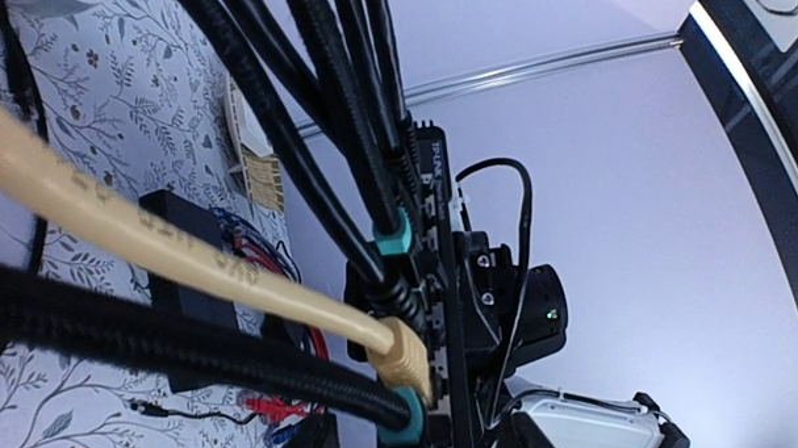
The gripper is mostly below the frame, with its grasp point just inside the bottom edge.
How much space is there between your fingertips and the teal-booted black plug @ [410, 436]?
~1.8 cm.

